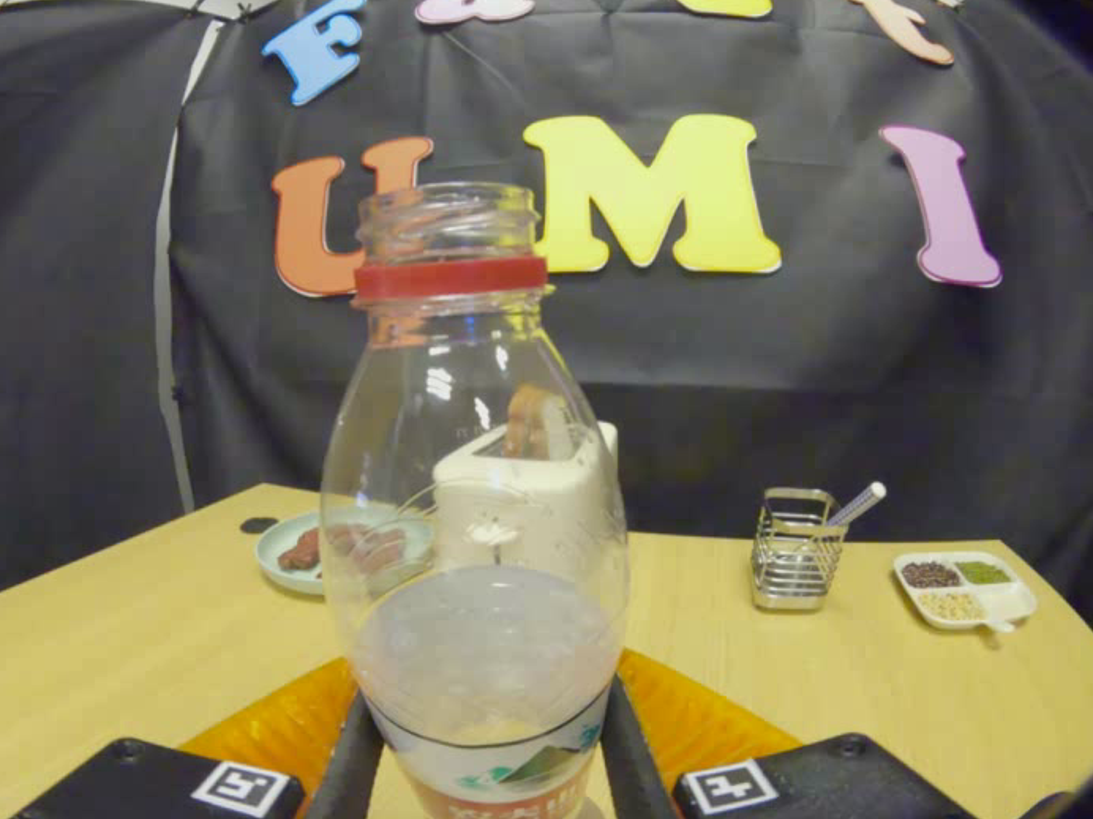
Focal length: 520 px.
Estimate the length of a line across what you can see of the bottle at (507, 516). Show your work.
Actual size ≈ 5.8 cm
Opposite edges: (321, 516), (624, 516)
Size in the image = 624 − 321 = 303 px
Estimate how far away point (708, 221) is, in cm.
57.3
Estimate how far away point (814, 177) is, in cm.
50.2
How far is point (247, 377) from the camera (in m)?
0.903
